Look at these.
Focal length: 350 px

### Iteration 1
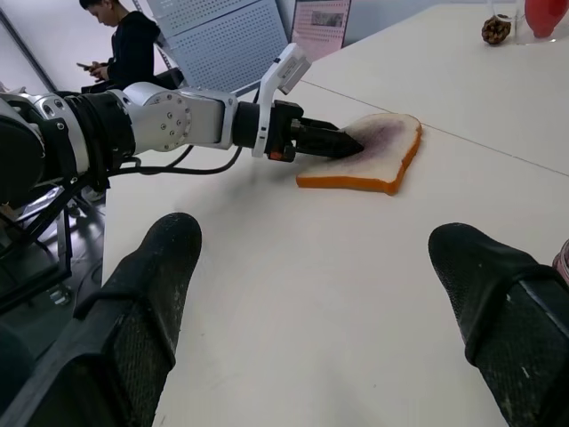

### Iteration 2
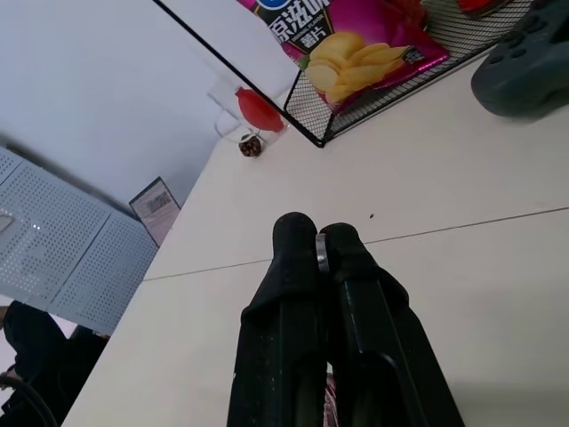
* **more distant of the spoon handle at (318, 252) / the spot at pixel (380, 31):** spot at pixel (380, 31)
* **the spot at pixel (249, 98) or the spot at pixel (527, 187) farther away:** spot at pixel (249, 98)
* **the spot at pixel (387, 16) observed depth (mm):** 312
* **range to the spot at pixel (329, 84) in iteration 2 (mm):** 373
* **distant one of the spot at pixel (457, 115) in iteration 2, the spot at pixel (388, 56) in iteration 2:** spot at pixel (388, 56) in iteration 2
